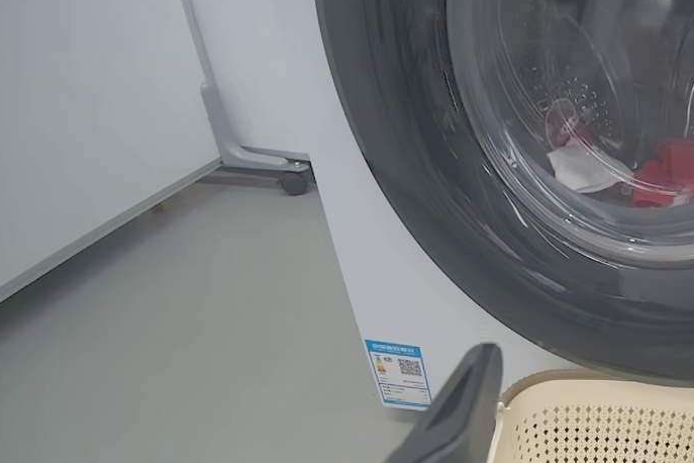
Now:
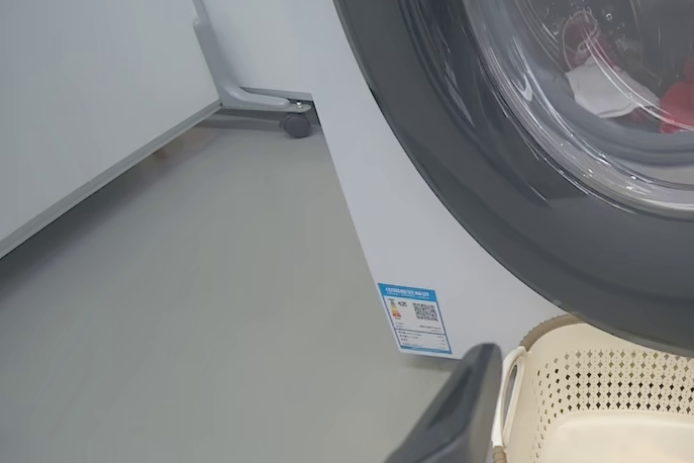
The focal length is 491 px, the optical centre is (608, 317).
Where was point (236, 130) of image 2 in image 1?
[235, 187]
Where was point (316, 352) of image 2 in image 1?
[299, 405]
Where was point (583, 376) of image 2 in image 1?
[561, 431]
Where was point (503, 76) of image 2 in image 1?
[491, 145]
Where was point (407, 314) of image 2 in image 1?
[392, 370]
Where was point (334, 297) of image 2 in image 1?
[321, 351]
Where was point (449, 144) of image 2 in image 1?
[439, 212]
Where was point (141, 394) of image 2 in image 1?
[121, 445]
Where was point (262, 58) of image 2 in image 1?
[264, 120]
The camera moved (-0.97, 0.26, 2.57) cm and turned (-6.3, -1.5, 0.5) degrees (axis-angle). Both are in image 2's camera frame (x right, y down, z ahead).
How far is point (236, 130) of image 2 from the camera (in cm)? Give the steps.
Match in image 1: (235, 187)
Lens distortion: too large to triangulate
Depth ~ 107.2 cm
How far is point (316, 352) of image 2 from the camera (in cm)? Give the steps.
Match in image 1: (299, 405)
Lens distortion: small
Corrected for the turn = (299, 405) rotated by (6.3, 1.5, -0.5) degrees = (321, 352)
Parallax in x = 321 - 316 = 5 px, too small to triangulate
Depth ~ 62.5 cm
